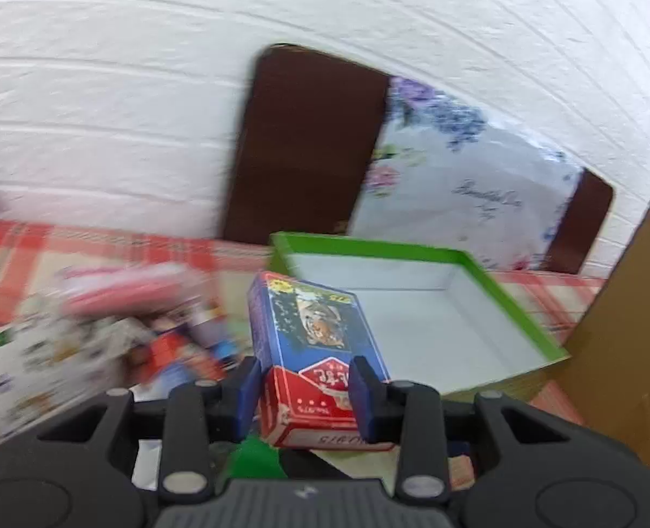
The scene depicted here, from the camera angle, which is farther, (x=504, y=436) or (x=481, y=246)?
(x=481, y=246)

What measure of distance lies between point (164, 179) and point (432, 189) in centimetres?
35.8

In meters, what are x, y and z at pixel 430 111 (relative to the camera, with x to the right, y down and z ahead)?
(0.138, -0.197, 0.484)

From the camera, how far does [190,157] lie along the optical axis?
43.5cm

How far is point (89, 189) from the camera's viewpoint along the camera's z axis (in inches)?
15.94

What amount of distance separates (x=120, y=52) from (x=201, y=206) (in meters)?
0.211

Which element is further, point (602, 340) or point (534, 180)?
point (534, 180)

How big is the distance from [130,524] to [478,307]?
0.503m

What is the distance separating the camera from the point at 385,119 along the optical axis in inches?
18.49

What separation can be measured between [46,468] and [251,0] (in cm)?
44.1

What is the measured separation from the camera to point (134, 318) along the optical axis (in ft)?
0.888

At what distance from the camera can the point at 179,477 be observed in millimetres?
59

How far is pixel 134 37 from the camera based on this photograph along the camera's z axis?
1.102 ft

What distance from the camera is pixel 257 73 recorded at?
398mm

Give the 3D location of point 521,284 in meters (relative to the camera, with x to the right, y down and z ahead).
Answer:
(0.352, 0.034, 0.662)

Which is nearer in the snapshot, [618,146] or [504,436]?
[504,436]

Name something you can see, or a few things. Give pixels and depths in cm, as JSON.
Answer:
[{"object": "floral cushion", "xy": [465, 184], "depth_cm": 57.2}]

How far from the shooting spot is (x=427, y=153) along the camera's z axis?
51.6 cm
